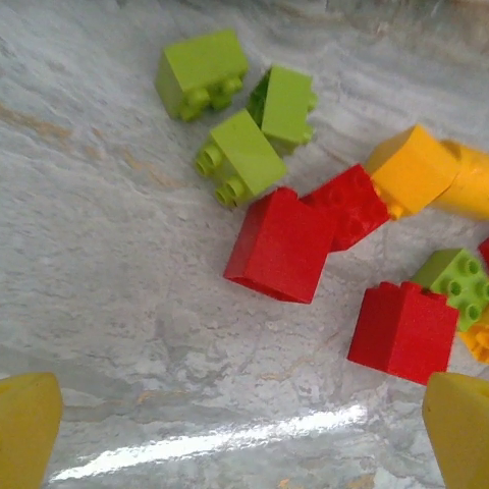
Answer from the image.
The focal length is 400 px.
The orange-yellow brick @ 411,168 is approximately 4 centimetres in width.
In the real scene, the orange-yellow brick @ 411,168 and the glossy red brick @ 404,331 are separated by 8 centimetres, point to point.
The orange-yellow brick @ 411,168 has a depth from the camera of 19 centimetres.
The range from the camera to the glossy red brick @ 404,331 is 18 centimetres.
